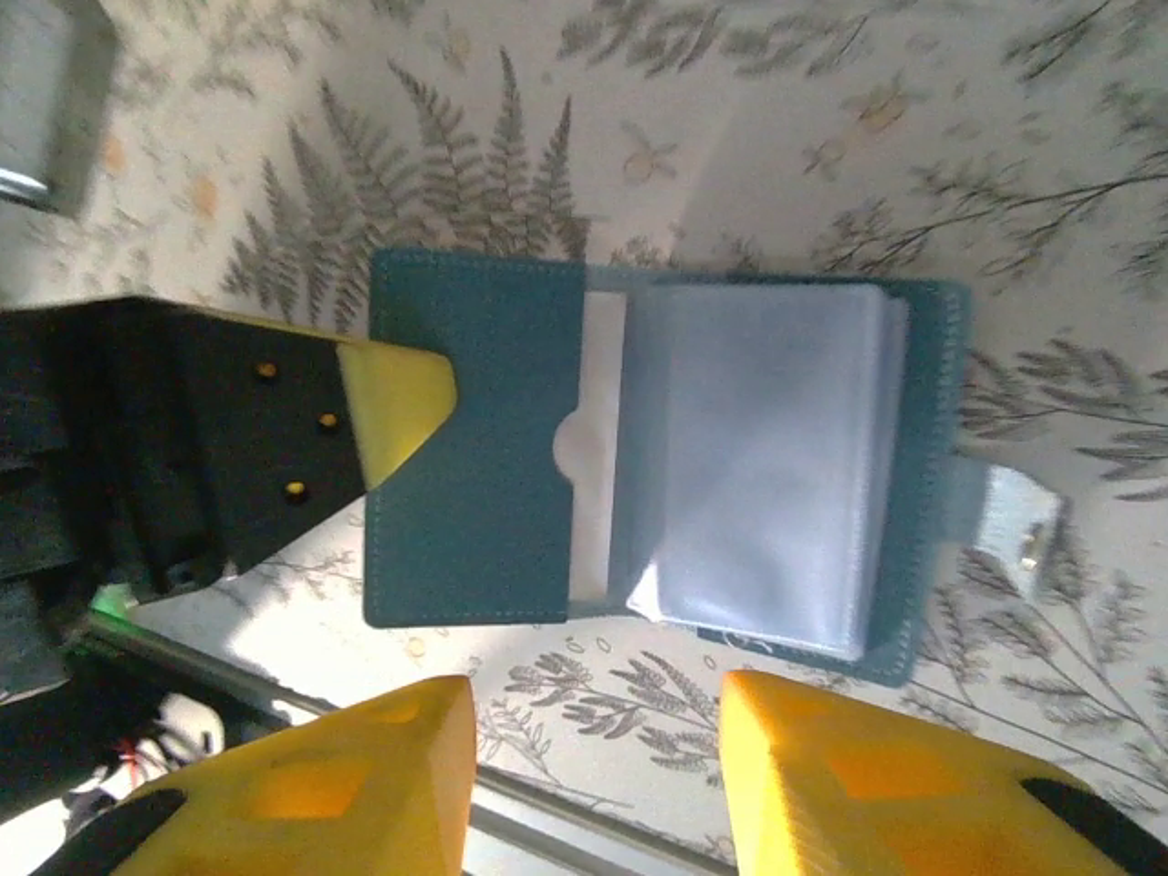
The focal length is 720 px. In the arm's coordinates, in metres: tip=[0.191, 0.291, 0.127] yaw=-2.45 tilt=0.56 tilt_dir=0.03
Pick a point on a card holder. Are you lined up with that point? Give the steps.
Card holder: pixel (475, 475)
Where the gripper would land: (772, 532)
Error right in the picture ≈ -0.075 m
Error up in the picture ≈ 0.015 m
Picture right, in the arm's axes = (cos(yaw), sin(yaw)) = (cos(-2.45), sin(-2.45)) = (-0.770, -0.638)
Picture up, in the arm's axes = (-sin(yaw), cos(yaw)) = (0.638, -0.770)
Move = error right · picture right + error up · picture up = -0.075 · (-0.770, -0.638) + 0.015 · (0.638, -0.770) = (0.067, 0.036) m
Target = tip + move = (0.191, 0.291) + (0.067, 0.036) = (0.258, 0.327) m
Distance to move = √(0.067² + 0.036²) = 0.076 m
Lined up (within 0.02 m)? 0.076 ≥ 0.02, so no
